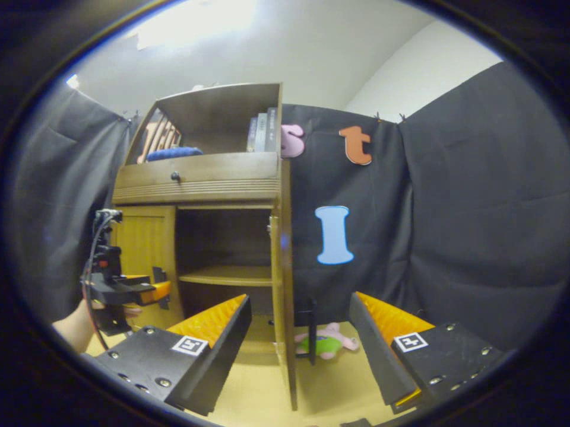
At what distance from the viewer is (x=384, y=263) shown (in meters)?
0.85

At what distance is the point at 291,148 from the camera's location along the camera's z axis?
0.94 metres

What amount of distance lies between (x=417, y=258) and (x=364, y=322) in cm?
94.6

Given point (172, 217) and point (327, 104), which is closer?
point (172, 217)

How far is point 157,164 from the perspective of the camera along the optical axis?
1.537 feet

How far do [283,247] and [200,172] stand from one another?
0.40 metres

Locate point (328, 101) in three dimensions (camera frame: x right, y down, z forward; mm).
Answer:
(559, -1777, 2163)

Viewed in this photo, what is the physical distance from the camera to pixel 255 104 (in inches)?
28.98

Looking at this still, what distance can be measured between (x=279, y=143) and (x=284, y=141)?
45.9cm

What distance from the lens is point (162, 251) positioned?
43.8 cm

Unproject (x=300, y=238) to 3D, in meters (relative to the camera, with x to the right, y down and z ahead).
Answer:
(0.068, 0.127, 0.857)

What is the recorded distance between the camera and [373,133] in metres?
1.01

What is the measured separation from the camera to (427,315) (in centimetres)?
61.4

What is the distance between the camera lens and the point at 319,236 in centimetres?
86.3

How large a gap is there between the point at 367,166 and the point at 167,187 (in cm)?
95.4

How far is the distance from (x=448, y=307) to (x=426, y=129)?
109.1 centimetres

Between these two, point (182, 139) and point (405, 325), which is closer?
point (405, 325)

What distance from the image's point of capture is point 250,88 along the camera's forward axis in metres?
0.62

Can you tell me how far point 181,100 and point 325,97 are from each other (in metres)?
2.13

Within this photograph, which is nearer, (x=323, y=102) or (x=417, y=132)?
(x=417, y=132)

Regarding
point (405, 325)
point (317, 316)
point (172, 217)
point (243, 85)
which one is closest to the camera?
point (405, 325)

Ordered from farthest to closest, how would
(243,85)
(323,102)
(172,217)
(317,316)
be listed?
(323,102)
(317,316)
(243,85)
(172,217)

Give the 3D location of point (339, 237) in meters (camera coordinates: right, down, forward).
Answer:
(0.255, 0.128, 0.861)
